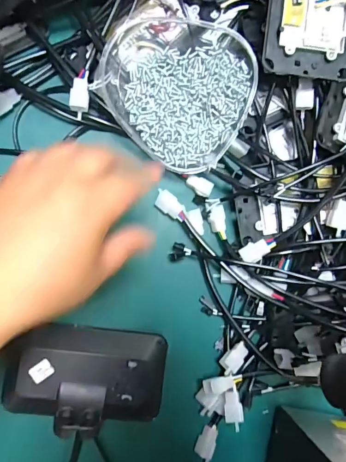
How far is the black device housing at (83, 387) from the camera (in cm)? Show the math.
Endpoints: (4, 380), (163, 380)
Real size ≈ 15.9 cm
Size in pixels = 163 - 4 = 159 px
Focal length ≈ 370 px
Distance = focal length × real size / size in pixels = 370 × 15.9 / 159 = 37.0 cm
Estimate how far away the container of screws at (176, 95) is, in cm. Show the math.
Endpoints: (95, 77), (257, 77)
Real size ≈ 16.5 cm
Size in pixels = 257 - 95 = 162 px
Distance = focal length × real size / size in pixels = 370 × 16.5 / 162 = 37.7 cm
